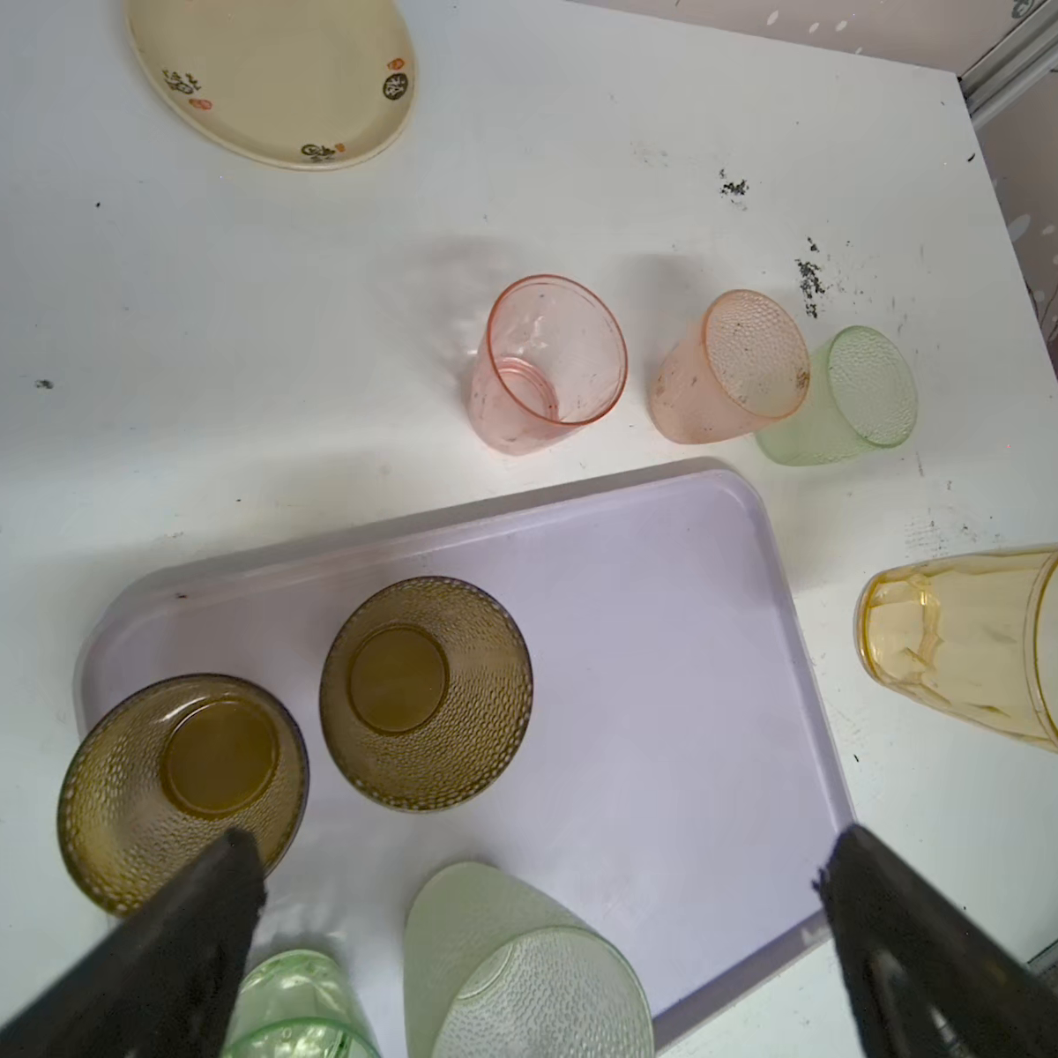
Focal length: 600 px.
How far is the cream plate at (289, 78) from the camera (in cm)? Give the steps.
Real span ≈ 14.1 cm
Edge pixels: (154, 84), (415, 84)
Span in pixels = 415 - 154 = 261 px
Distance = focal length * real span / span in pixels = 600 * 14.1 / 261 = 32.4 cm
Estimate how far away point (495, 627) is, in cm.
24.1
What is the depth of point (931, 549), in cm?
46.2
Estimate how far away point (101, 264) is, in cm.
29.5
